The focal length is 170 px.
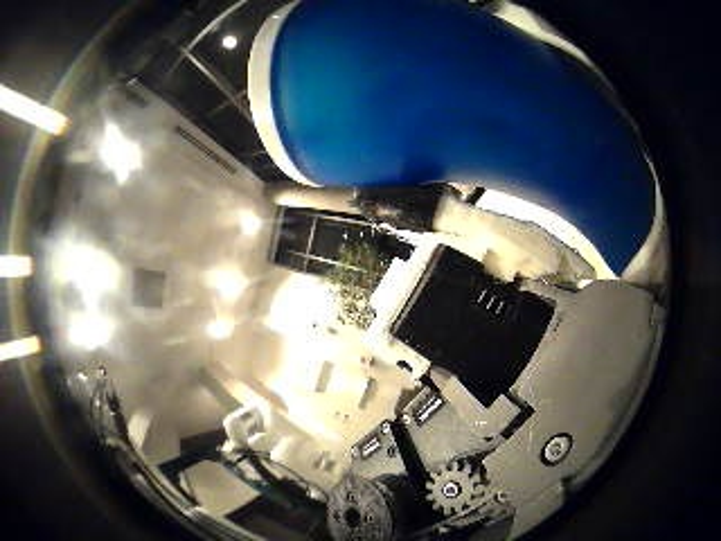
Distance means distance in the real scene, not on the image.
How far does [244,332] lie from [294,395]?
6.190 feet

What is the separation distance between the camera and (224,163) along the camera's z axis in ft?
7.623

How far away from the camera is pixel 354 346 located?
3.210 metres

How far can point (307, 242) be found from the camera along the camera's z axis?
393.3cm

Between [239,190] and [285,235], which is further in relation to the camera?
[285,235]

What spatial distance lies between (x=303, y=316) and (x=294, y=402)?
206.9 cm

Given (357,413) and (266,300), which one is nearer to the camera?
(357,413)

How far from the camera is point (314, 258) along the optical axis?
3845 mm

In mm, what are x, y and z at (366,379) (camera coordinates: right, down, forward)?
(143, 2267, 3050)

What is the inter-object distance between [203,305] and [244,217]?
198.6cm

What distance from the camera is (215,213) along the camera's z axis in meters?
2.524

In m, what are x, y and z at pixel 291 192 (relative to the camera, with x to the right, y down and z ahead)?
(-1.340, -1.478, 3.123)

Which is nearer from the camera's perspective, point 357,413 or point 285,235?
point 357,413

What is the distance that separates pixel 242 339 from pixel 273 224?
2939mm

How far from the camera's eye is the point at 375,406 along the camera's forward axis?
2865 millimetres

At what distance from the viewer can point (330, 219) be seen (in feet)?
12.846

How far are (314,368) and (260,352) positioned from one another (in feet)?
4.775

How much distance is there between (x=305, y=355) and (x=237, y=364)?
74.78 inches

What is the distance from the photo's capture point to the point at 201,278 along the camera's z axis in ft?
8.105

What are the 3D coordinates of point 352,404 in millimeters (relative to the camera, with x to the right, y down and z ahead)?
(-132, 2864, 2949)

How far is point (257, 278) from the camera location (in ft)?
12.388
